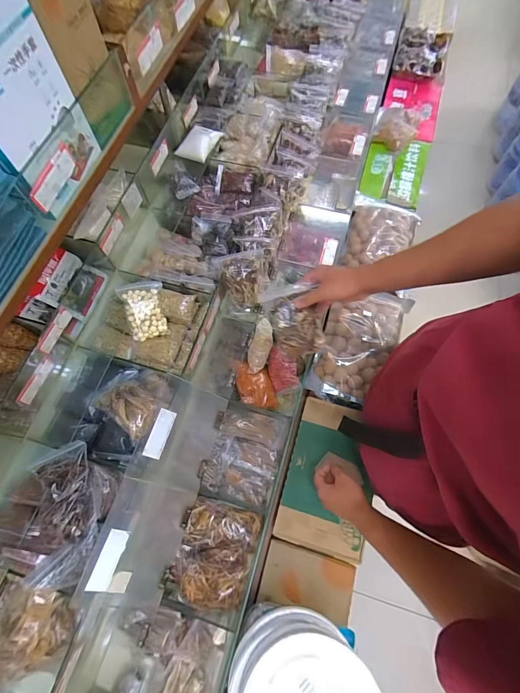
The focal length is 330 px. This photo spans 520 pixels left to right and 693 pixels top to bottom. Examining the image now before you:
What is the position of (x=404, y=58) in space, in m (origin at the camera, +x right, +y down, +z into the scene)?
(0.533, -1.062, 1.219)

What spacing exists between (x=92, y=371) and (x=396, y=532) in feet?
2.141

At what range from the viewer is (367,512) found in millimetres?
535

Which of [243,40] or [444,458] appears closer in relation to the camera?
[444,458]

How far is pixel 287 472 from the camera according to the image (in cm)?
75.3

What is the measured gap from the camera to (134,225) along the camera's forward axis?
85.7 centimetres

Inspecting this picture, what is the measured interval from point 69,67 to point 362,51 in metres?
1.319

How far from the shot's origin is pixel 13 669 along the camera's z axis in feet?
1.715

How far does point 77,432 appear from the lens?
0.681 meters

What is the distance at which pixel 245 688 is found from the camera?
1.612 ft

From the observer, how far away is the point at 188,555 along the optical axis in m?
0.703

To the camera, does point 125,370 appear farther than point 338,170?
No

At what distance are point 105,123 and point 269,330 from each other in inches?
19.06

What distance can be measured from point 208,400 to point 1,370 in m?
0.430

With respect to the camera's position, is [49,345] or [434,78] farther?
[434,78]

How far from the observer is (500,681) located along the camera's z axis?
0.228m

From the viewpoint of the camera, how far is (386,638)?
3.825 feet

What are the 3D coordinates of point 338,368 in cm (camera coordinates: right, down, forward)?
(18.7, 5.3, 79.4)

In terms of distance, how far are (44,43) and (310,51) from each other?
1016mm

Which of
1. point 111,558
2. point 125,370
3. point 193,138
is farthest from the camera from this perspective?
point 193,138

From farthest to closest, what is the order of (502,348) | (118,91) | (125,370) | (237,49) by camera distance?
(237,49)
(125,370)
(118,91)
(502,348)

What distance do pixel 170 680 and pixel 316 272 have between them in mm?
814

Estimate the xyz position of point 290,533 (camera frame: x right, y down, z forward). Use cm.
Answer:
(6.5, 39.3, 69.4)
